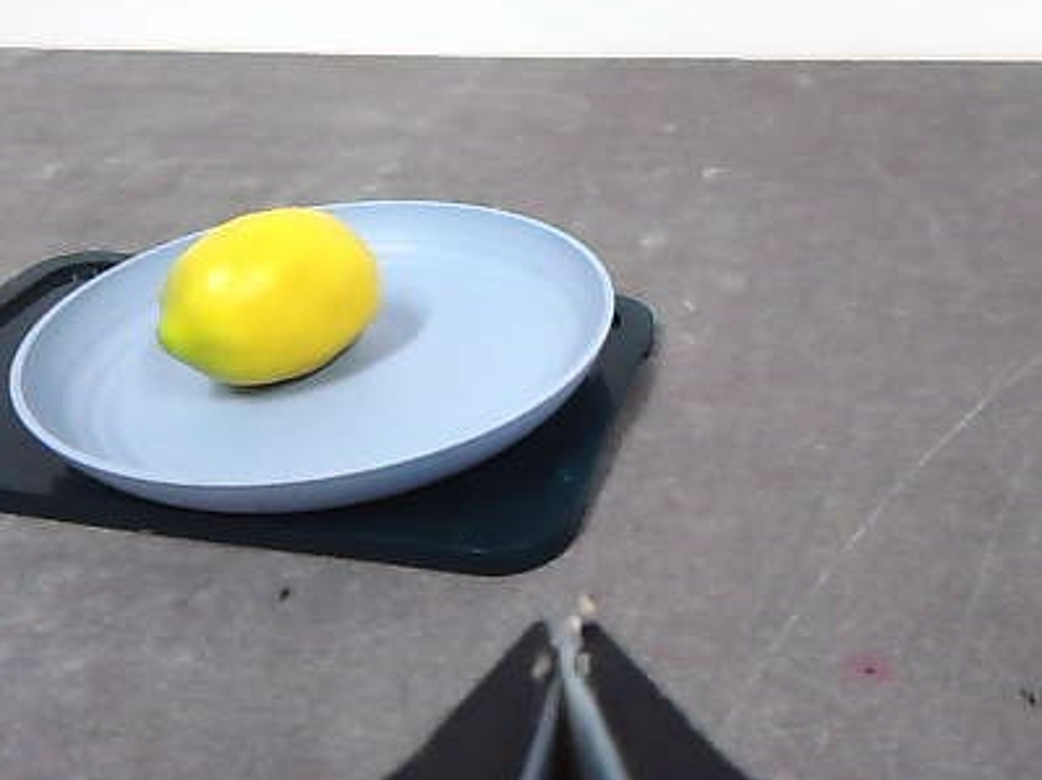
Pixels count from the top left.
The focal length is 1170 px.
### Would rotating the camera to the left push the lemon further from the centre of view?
no

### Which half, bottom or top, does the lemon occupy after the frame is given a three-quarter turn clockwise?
bottom

